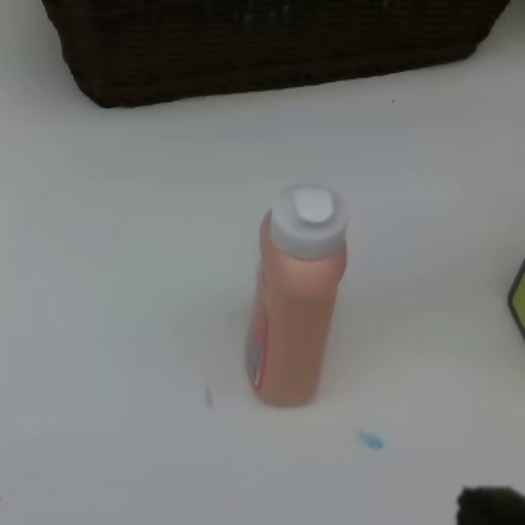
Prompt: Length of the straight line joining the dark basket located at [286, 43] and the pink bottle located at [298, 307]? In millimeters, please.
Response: About 212 millimeters.

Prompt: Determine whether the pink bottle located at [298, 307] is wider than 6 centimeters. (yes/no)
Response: no

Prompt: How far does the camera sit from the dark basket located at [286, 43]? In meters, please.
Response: Around 0.515 meters.

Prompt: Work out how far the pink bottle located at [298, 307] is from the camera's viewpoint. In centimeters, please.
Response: It's 36.2 centimeters away.

